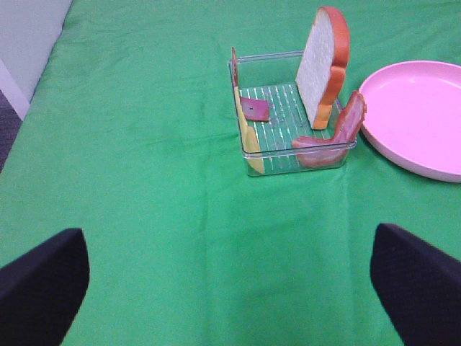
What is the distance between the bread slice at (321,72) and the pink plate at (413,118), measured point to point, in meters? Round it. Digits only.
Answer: 0.15
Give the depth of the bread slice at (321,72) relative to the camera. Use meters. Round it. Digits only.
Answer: 0.44
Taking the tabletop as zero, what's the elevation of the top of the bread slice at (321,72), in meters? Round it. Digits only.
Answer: 0.14
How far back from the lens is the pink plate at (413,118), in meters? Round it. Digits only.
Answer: 0.49
